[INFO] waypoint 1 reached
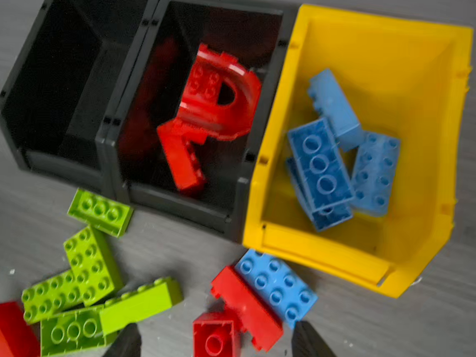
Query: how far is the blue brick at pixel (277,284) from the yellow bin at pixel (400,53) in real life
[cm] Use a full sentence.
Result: The real-world distance between the yellow bin at pixel (400,53) and the blue brick at pixel (277,284) is approximately 19.9 cm.
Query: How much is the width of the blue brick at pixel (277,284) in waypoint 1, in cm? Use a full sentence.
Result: The blue brick at pixel (277,284) in waypoint 1 measures 3.3 cm across.
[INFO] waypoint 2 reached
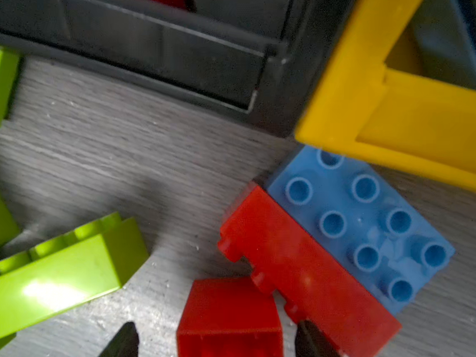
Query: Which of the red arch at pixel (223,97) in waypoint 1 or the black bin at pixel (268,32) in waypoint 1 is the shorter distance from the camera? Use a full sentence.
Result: Of the red arch at pixel (223,97) in waypoint 1 and the black bin at pixel (268,32) in waypoint 1, nearest the camera position is the black bin.
